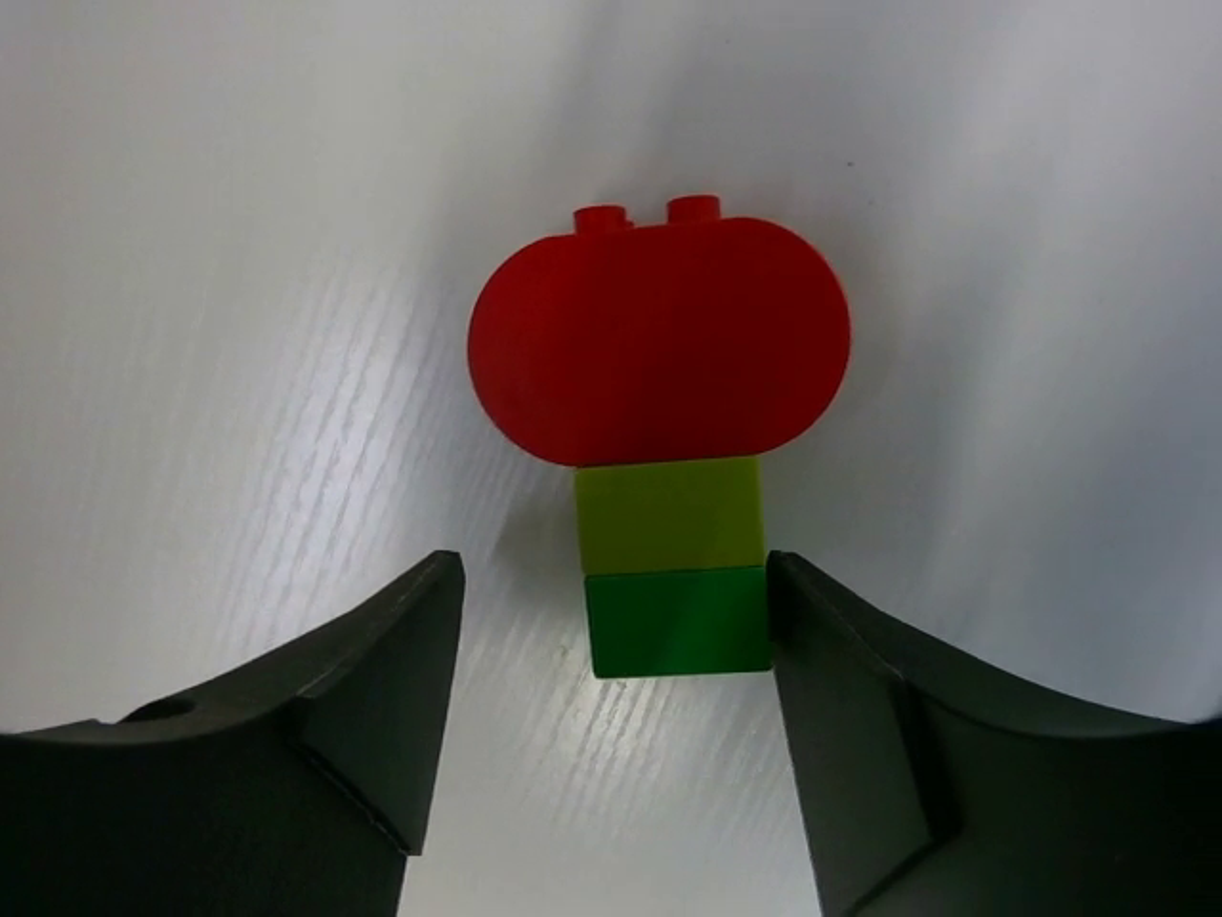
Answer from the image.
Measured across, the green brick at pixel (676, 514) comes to 18 mm.
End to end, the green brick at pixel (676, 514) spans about 30 mm.
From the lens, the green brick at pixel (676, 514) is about 126 mm away.
